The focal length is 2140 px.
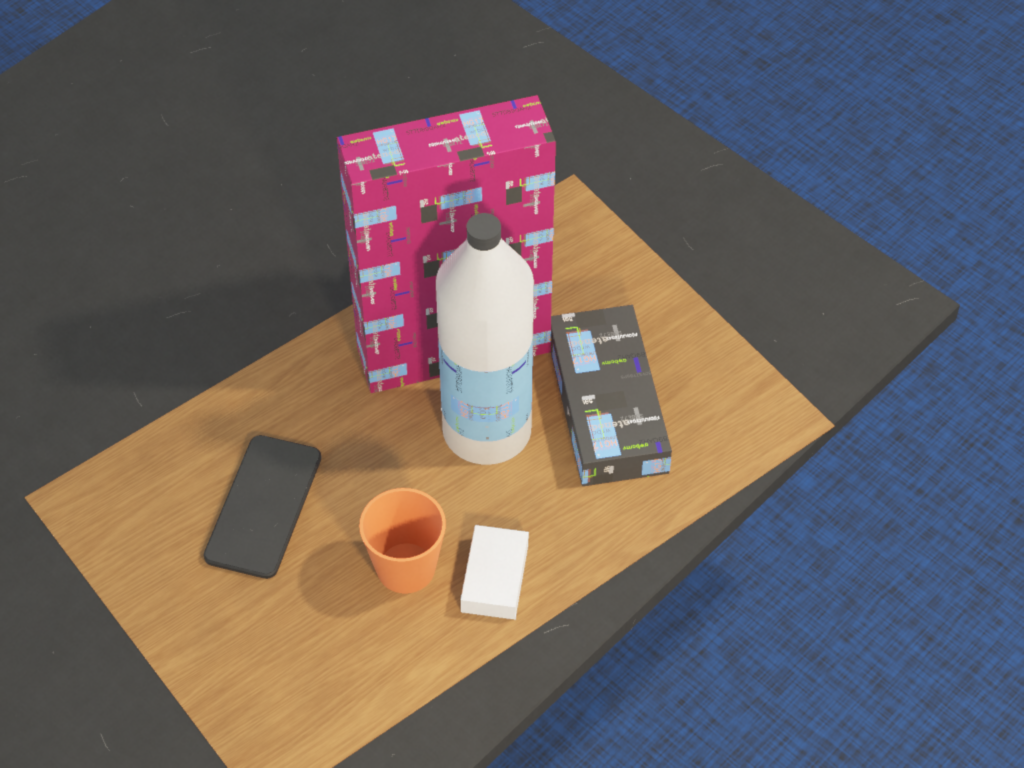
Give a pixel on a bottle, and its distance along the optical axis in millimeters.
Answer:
[485,345], 1939 millimeters

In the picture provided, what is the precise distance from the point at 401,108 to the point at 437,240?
1.412ft

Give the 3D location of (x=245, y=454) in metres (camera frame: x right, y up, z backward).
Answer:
(-0.261, -0.069, -2.095)

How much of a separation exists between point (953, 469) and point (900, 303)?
0.80 m

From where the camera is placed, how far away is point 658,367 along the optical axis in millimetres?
2166

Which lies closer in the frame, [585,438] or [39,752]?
[39,752]

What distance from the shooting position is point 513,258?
6.256ft

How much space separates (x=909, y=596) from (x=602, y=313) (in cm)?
88.9

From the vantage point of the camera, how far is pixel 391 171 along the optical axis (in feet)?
6.22

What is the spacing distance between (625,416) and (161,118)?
2.159 feet

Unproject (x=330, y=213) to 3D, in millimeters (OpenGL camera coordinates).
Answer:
(-194, 182, -2285)

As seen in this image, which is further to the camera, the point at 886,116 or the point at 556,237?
the point at 886,116

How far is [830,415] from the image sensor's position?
2133 millimetres

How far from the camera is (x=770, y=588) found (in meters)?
2.85

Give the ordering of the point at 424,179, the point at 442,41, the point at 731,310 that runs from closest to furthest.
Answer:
the point at 424,179 → the point at 731,310 → the point at 442,41

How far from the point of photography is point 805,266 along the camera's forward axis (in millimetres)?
2244

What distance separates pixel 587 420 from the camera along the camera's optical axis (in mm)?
2078

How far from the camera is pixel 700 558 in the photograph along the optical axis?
2.06 m
